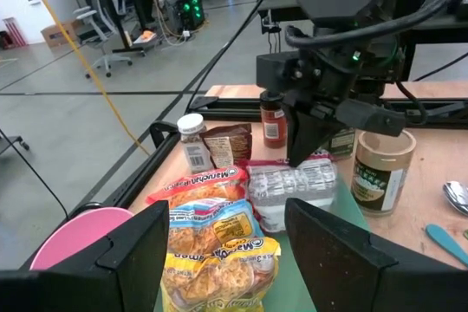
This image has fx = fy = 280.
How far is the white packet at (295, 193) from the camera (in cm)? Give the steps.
Real span: about 10.3 cm
Endpoints: (249, 198), (335, 190)
Span in pixels = sqrt((335 - 249)^2 + (198 - 190)^2) = 86 px
Distance = focal length * real span / span in pixels = 280 * 10.3 / 86 = 33.5 cm
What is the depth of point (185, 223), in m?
0.318
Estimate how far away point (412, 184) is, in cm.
40.3
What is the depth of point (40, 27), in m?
5.902
